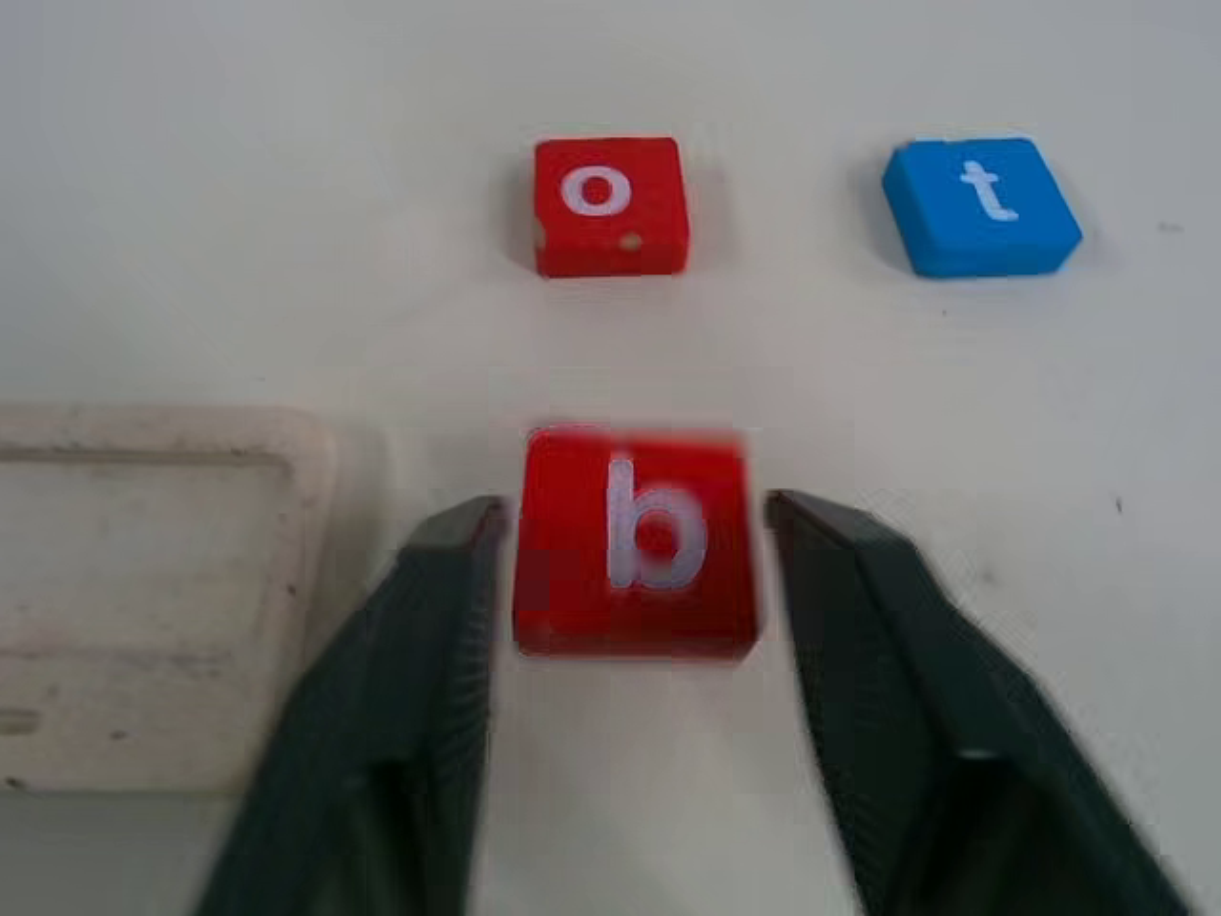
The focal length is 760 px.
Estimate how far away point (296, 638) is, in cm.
11.8
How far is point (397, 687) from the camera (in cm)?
6.3
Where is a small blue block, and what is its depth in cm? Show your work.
Pixel: (981, 210)
Endpoints: (894, 211), (1068, 204)
Size in the image = sqrt((1068 - 894)^2 + (211 - 204)^2) = 174 px
Actual size ≈ 3.4 cm
Depth = focal length * actual size / size in the image = 760 * 3.4 / 174 = 14.9 cm
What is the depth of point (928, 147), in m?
0.163
